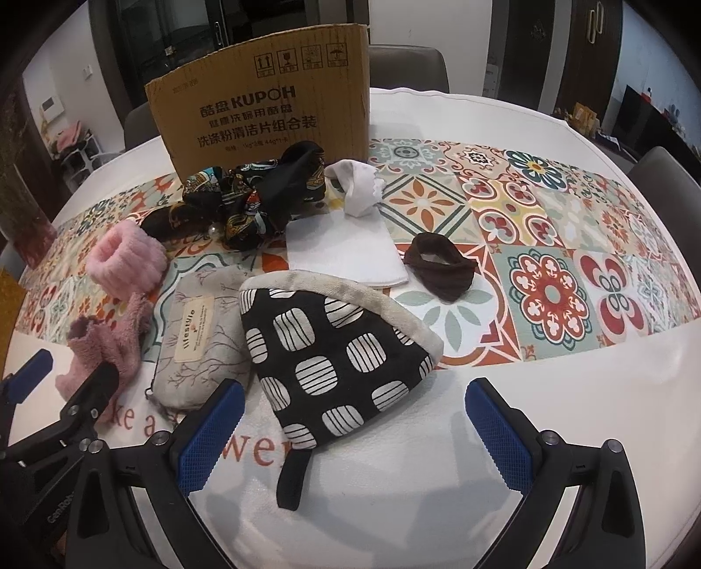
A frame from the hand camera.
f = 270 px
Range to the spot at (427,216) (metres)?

0.212 metres

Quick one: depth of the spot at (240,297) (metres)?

0.131 metres

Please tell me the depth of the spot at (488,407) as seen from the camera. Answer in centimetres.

8.8 centimetres

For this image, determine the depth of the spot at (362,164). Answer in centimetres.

18.1 centimetres

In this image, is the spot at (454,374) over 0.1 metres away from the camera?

yes

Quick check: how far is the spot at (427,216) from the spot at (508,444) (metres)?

0.185 metres

